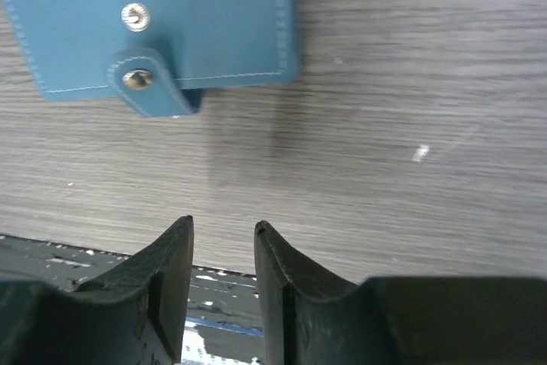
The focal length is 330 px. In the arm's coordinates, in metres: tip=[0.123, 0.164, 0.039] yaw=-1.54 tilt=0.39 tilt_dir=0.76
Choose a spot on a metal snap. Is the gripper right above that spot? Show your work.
Metal snap: at (137, 79)
Where the gripper would land: (238, 189)
Offset right in the image ≈ -0.029 m
Offset up in the image ≈ 0.065 m
Image right, in the arm's axes = (cos(yaw), sin(yaw)) = (cos(-1.54), sin(-1.54)) = (0.031, -1.000)
Image up, in the arm's axes = (-sin(yaw), cos(yaw)) = (1.000, 0.031)
Move = offset right × image right + offset up × image up = -0.029 × (0.031, -1.000) + 0.065 × (1.000, 0.031) = (0.064, 0.031) m
Target = tip + move = (0.123, 0.164) + (0.064, 0.031) = (0.187, 0.195) m
Length of the move = √(0.064² + 0.031²) = 0.071 m
Lined up (within 0.02 m)? 0.071 ≥ 0.02, so no
